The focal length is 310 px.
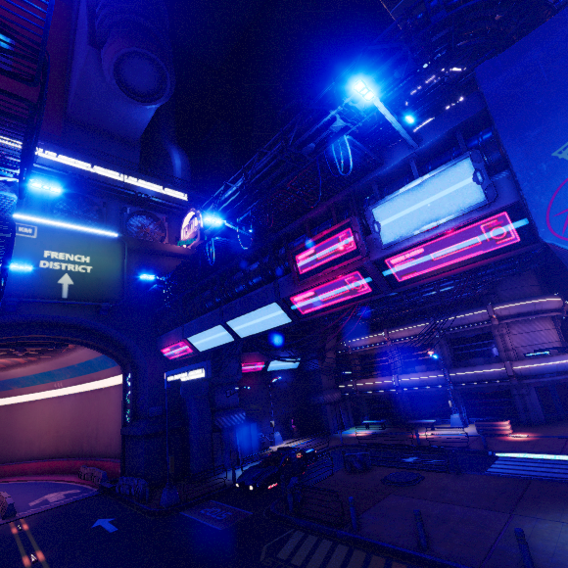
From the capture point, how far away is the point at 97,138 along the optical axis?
1490 inches

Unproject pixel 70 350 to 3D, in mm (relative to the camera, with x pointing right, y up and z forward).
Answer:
(-20245, -6278, 30549)

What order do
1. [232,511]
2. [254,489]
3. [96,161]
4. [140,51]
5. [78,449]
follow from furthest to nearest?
1. [78,449]
2. [96,161]
3. [140,51]
4. [254,489]
5. [232,511]

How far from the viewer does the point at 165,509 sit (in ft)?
56.1

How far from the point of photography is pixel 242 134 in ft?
181

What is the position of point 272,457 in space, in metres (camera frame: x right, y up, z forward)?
(-0.65, -10.49, 18.91)

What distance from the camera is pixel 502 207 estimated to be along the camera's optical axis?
830 centimetres

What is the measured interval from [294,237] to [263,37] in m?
54.5

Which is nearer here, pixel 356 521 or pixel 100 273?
pixel 356 521

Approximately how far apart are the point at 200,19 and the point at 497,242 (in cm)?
6821

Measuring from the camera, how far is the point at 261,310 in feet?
52.5

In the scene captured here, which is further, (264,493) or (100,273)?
(100,273)

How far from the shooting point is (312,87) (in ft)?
233

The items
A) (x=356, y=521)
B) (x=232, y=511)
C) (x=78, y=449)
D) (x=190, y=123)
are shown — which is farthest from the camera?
(x=190, y=123)

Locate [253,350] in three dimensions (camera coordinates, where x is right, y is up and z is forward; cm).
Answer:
(-307, -671, 3195)

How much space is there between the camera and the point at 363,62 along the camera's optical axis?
218 ft

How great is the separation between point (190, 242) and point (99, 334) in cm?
1289

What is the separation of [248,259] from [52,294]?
14.1 metres

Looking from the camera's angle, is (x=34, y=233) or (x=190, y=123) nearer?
(x=34, y=233)

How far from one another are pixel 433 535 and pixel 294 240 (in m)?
12.4

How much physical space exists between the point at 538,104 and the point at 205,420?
2440 centimetres

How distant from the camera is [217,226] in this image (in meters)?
32.8

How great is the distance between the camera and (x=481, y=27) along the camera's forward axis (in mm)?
16115
